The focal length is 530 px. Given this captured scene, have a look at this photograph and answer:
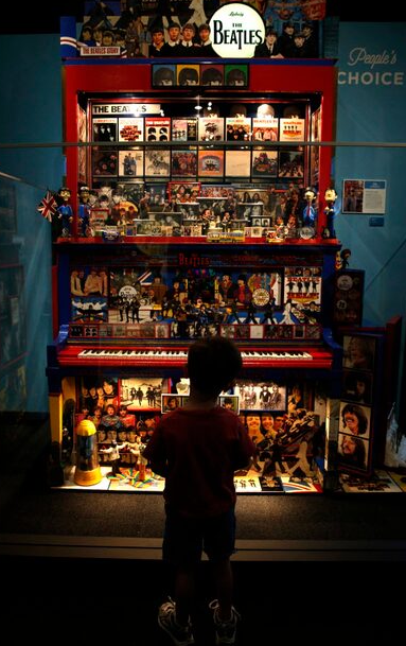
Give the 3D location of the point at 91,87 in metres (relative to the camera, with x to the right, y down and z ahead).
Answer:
(-0.73, -1.54, 3.47)

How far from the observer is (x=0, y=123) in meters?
4.40

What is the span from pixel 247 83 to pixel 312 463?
2577mm

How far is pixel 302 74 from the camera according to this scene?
3.46 meters

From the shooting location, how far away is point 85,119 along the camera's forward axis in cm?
364

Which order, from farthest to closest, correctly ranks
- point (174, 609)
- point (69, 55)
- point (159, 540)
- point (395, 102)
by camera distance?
point (395, 102)
point (69, 55)
point (159, 540)
point (174, 609)

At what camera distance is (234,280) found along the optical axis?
11.6 feet

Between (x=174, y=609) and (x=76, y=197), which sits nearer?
(x=174, y=609)

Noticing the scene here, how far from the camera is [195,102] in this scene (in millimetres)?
3707

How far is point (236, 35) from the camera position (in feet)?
11.4

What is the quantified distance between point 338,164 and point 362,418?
2.01 metres

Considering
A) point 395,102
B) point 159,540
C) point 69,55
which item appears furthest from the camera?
point 395,102

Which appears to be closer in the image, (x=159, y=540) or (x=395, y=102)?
(x=159, y=540)

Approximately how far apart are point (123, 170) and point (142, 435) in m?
1.87

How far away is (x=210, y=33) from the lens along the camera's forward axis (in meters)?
3.47

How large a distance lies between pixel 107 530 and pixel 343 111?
11.7ft

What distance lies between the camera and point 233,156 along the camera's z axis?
147 inches

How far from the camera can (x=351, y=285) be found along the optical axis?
11.4ft

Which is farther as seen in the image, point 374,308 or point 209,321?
point 374,308

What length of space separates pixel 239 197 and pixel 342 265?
86 centimetres

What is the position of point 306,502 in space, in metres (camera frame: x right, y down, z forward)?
(0.65, 1.12, 3.35)

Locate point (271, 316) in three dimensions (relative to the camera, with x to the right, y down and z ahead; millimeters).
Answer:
(459, -43, 3564)

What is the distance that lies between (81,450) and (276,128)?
2.56 meters
